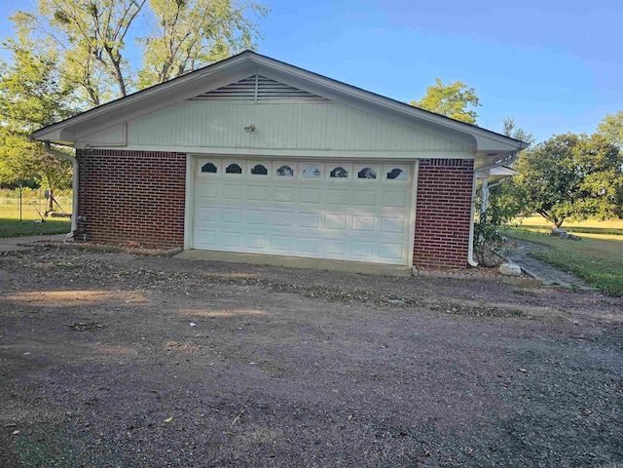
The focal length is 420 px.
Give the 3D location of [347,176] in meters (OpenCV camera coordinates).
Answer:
(0.80, -1.28, 9.51)

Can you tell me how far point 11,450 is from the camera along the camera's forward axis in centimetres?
239

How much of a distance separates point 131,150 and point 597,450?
1009 cm

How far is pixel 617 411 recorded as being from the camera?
317cm

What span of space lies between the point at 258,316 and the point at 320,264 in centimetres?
387

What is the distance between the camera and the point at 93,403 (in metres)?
2.95

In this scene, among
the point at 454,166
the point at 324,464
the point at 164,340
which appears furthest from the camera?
the point at 454,166

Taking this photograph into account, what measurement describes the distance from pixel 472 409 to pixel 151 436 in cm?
223

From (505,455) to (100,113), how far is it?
10.0m

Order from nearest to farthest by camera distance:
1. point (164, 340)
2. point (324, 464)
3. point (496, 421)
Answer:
point (324, 464), point (496, 421), point (164, 340)

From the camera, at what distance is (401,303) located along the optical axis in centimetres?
628

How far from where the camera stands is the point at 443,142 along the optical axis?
8.67 m

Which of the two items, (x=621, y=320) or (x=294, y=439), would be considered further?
(x=621, y=320)

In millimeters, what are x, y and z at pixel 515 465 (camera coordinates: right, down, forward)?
(1185, 1343, 2461)

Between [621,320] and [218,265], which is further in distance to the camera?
[218,265]

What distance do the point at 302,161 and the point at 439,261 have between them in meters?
3.75

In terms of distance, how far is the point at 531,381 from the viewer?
144 inches

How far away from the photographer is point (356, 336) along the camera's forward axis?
4.68 metres

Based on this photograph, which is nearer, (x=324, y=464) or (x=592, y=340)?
(x=324, y=464)

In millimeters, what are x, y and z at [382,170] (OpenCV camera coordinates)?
(1558, -1408, 9352)

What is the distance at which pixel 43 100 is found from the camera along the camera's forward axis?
19797 millimetres

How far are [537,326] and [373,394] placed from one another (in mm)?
3181

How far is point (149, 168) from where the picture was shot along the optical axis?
9.98 m
